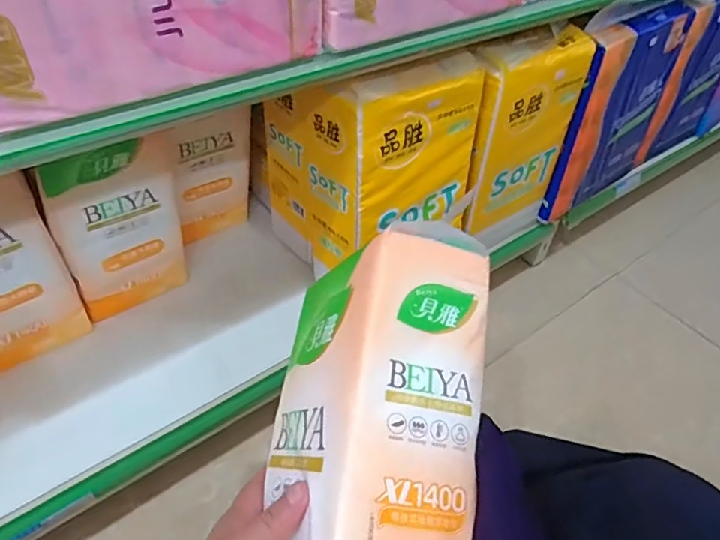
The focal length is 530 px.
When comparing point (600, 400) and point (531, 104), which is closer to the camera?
point (531, 104)

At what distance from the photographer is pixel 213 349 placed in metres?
0.829

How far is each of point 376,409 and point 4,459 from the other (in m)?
0.612

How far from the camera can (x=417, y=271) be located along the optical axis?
349 millimetres

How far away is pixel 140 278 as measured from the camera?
2.629ft

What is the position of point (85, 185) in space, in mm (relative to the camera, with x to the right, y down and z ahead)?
(-332, -102, 645)

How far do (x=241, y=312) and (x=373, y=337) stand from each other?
1.839 feet

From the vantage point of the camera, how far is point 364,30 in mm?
548

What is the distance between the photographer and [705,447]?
91.5 centimetres

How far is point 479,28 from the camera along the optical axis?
2.289 ft

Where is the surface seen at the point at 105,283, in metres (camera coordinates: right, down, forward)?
(-0.366, 0.019, 0.766)

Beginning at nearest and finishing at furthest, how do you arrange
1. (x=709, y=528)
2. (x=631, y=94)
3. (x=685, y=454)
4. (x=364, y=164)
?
(x=709, y=528)
(x=364, y=164)
(x=685, y=454)
(x=631, y=94)

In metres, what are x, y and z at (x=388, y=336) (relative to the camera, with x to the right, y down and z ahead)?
(0.018, 0.040, 0.325)

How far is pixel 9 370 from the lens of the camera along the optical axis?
2.401 ft

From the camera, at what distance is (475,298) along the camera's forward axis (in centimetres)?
36.0

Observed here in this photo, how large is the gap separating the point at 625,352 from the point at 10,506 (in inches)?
38.69

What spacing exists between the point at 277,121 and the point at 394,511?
63.6cm

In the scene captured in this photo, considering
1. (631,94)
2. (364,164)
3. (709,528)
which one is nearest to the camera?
(709,528)

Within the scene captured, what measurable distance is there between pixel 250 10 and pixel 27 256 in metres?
0.437

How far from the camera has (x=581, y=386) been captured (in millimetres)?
904

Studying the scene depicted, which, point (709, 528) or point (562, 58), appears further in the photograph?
point (562, 58)

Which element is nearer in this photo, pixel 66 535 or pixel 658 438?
pixel 66 535

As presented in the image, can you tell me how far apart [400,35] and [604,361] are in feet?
2.243
